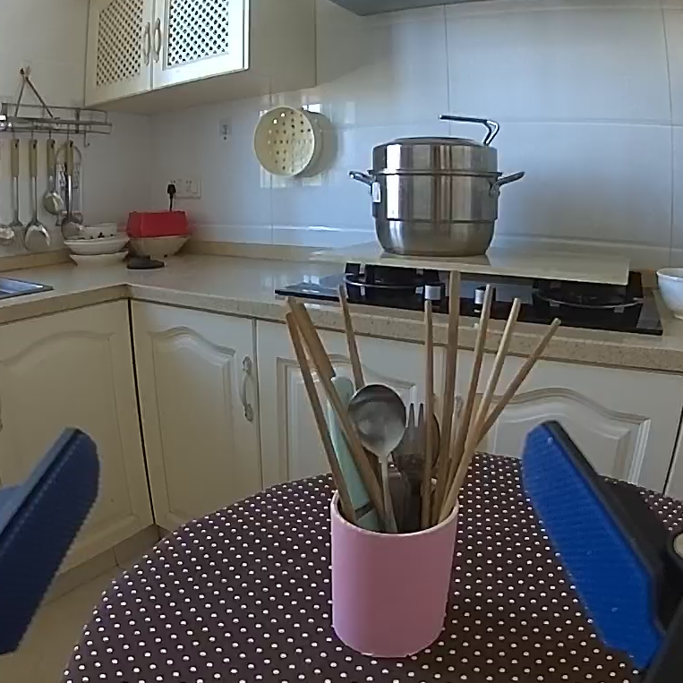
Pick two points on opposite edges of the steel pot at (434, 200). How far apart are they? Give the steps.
True span ≈ 29.1 cm
Opposite edges: (374, 224), (498, 171)
Apparent span = √((498 - 374)² + (224 - 171)²) = 135 px
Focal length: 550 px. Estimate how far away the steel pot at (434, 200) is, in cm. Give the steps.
Distance = focal length × true span / apparent span = 550 × 29.1 / 135 = 118.6 cm
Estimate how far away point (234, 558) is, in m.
0.42
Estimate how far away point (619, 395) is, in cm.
73.7
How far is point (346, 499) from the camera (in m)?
0.33
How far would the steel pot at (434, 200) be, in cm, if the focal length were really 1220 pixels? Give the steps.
Distance = focal length × true span / apparent span = 1220 × 29.1 / 135 = 263.0 cm
